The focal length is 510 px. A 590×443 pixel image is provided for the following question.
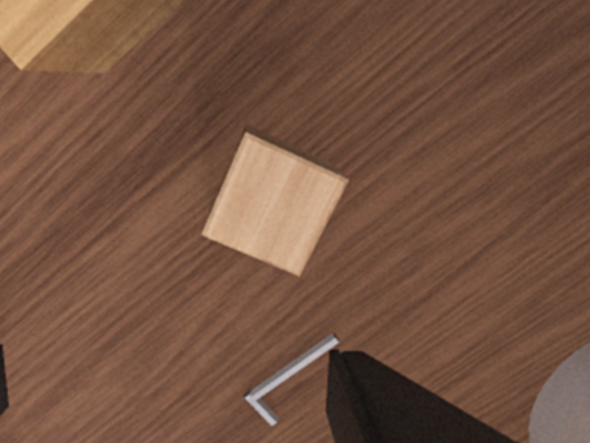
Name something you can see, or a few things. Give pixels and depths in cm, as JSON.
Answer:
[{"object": "block", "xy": [274, 200], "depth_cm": 11.7}, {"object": "hex key", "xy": [285, 374], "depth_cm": 15.4}]

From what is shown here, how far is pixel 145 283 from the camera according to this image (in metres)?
0.146

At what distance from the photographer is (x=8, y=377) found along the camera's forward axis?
150 millimetres

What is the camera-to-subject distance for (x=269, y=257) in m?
0.120

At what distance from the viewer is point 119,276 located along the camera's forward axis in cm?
14.5

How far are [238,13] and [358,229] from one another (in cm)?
6.5

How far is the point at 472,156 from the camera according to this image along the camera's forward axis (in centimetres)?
14.5

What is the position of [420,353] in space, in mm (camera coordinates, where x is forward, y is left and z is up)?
(160, -39, -41)

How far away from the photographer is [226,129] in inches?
5.40

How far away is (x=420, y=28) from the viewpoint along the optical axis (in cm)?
13.5

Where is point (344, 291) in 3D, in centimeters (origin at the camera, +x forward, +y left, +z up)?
(15.2, -1.5, -2.1)

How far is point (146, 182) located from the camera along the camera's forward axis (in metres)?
0.139
